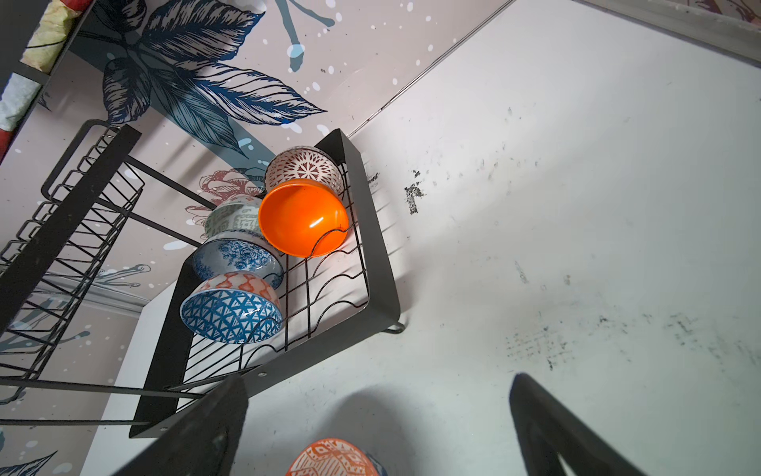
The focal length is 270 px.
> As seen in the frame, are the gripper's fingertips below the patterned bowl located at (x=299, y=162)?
yes
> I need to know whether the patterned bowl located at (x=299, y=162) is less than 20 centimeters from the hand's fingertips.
no
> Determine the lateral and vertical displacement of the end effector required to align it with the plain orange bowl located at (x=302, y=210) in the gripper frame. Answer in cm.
9.9 centimeters to the left, 4.7 centimeters down
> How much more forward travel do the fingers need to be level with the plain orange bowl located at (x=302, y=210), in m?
approximately 0.273 meters
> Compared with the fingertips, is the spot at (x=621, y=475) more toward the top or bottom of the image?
bottom
